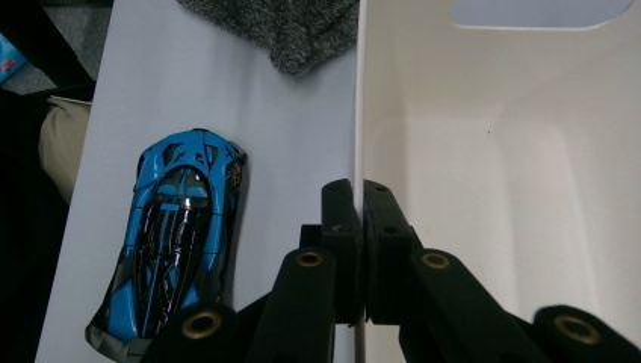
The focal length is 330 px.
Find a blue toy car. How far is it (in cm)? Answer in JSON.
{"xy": [174, 253], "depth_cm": 20.1}
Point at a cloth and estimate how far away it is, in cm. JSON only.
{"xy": [62, 129], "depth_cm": 35.3}
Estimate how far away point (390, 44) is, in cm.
18.8
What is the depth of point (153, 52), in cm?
27.3
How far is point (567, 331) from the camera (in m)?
0.053
